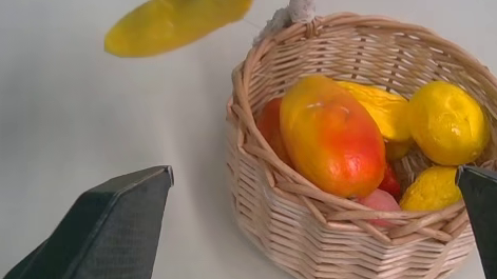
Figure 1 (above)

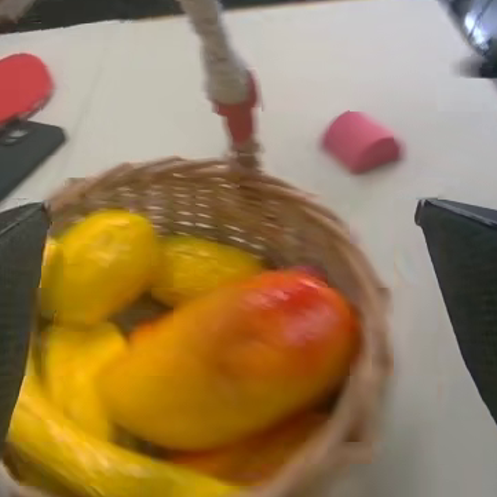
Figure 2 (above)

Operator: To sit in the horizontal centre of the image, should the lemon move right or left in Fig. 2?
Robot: right
